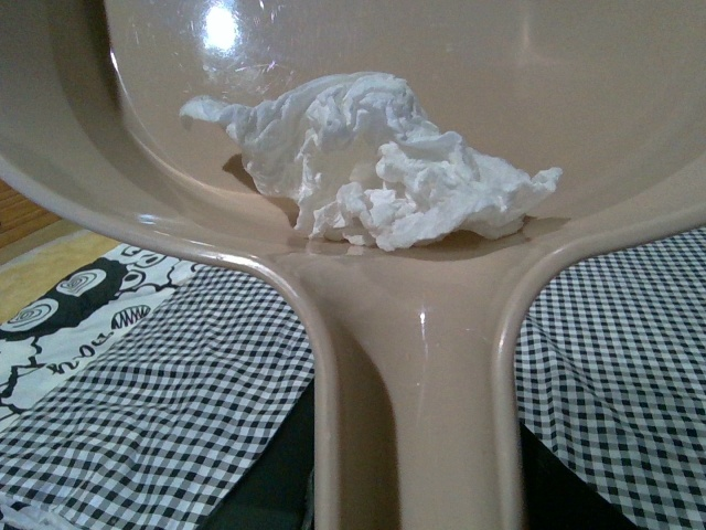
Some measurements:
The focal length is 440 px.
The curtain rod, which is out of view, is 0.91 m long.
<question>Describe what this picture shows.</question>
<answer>A crumpled white tissue rests against a glossy beige plastic piece, with black and white checked fabric and a cartoon-printed cloth behind it.</answer>
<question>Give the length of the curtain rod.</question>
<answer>0.91 m</answer>
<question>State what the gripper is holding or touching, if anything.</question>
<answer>The beige plastic scoop-like piece is touching a crumpled white tissue.</answer>
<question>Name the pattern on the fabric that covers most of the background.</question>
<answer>Black and white checks</answer>
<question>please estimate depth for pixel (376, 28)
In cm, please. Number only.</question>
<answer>14.7</answer>
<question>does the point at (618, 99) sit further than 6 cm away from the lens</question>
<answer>yep</answer>
